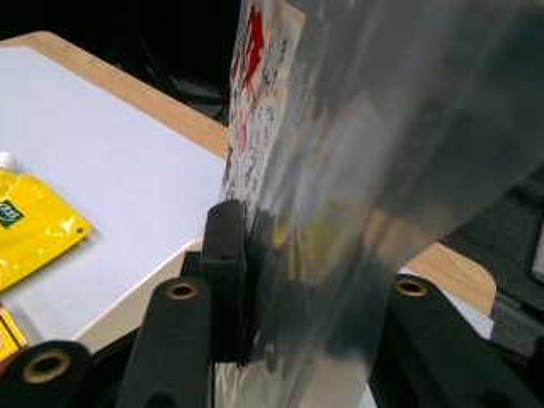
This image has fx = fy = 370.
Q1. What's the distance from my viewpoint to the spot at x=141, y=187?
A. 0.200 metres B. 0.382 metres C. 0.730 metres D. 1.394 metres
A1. B

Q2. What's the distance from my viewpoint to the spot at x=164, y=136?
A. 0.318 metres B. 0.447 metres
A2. B

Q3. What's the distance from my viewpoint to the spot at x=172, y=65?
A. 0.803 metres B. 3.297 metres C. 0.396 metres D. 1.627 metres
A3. D

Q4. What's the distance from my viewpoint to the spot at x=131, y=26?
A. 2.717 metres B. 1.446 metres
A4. B

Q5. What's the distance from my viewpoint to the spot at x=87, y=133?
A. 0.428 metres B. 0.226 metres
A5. A

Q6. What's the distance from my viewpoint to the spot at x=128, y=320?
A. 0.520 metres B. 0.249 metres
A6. B

